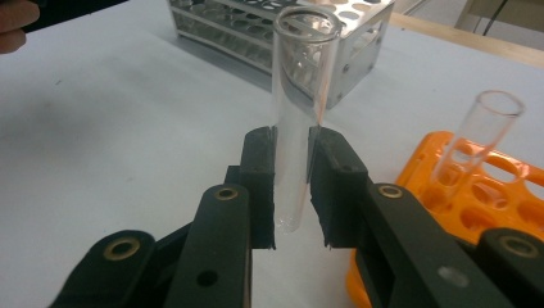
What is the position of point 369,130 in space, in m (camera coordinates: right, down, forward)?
(0.090, -0.022, 0.257)

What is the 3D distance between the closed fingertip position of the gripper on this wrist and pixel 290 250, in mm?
90

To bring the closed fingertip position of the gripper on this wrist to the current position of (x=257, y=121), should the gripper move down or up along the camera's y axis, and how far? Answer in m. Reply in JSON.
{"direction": "up", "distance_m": 0.037}

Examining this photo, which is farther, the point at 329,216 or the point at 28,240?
the point at 28,240

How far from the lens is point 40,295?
0.537 ft

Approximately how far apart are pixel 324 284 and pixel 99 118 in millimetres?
249

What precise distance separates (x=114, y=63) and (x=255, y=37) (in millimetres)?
178

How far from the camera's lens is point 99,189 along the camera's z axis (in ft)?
0.70

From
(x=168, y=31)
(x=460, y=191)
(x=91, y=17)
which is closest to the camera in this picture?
(x=460, y=191)

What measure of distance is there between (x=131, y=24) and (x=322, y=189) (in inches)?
16.91

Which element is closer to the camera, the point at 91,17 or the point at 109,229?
the point at 109,229

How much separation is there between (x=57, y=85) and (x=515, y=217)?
1.341 ft

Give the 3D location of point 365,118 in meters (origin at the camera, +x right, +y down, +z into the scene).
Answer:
(0.089, -0.034, 0.267)

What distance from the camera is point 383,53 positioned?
34.7 centimetres

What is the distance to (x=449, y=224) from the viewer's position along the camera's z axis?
0.14 metres

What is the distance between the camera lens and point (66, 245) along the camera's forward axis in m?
0.18

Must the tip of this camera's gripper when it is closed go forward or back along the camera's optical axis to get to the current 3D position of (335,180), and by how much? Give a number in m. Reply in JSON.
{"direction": "back", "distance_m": 0.036}

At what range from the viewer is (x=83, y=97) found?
0.950 feet

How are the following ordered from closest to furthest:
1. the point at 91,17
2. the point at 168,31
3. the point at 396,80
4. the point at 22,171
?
the point at 22,171 → the point at 396,80 → the point at 168,31 → the point at 91,17

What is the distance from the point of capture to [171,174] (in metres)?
0.22

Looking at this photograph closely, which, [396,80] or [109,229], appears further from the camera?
[396,80]

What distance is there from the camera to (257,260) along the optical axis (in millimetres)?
178

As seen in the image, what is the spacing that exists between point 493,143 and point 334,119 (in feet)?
0.52

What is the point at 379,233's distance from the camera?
6.5 centimetres

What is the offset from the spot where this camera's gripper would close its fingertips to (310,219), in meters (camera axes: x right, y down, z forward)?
(0.019, 0.040, 0.085)

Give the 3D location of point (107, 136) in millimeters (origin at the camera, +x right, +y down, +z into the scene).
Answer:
(-149, -16, 251)

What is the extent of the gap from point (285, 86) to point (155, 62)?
30.9cm
